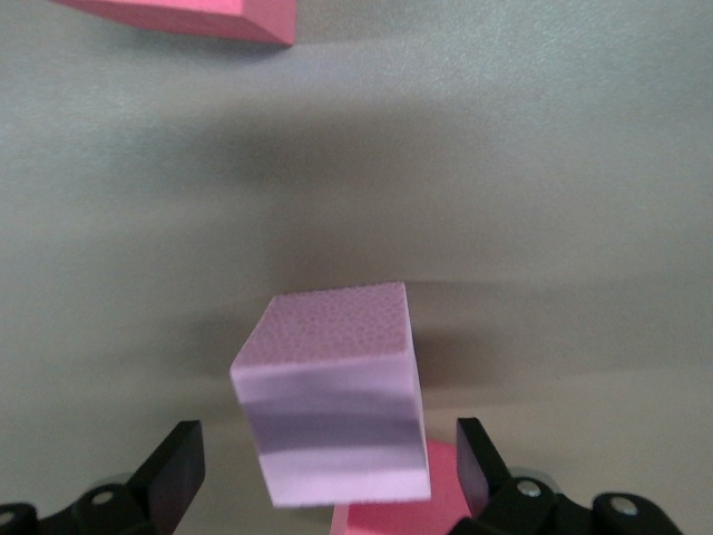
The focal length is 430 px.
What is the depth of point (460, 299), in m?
0.186
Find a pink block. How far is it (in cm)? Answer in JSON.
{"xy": [325, 373], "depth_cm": 13.2}
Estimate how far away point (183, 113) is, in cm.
16.8
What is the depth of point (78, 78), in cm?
16.7
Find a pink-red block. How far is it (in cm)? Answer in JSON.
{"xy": [431, 517], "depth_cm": 18.0}
